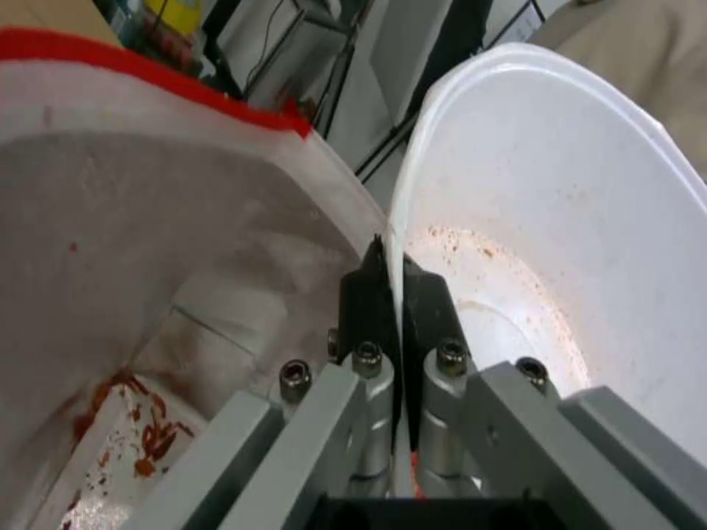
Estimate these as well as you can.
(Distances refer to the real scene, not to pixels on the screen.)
Give an estimate of the distance between the point at [642, 253] and the point at [134, 36].

93.4cm.

Roughly how far is the point at [359, 67] from the point at [465, 265] in the actual scene?

250.8cm.

How far away does the point at [71, 62] sit from the point where this was shot?

11.9cm.

How distant is the point at [71, 62] from the point at [336, 84]?

228.4cm.

